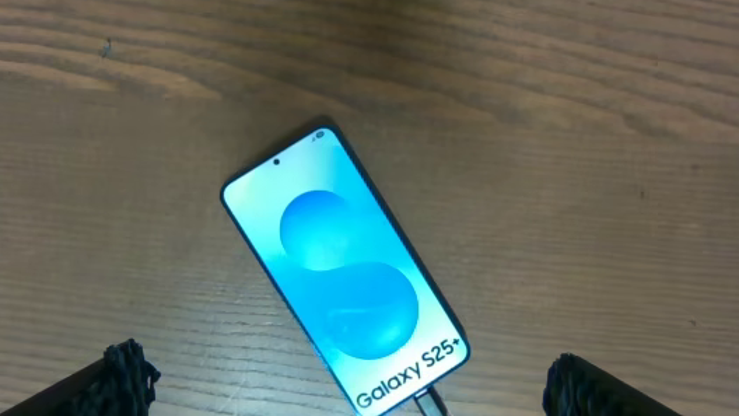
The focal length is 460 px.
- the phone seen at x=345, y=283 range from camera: 9.9 in
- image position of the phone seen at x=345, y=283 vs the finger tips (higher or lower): higher
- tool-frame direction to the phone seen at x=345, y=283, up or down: down
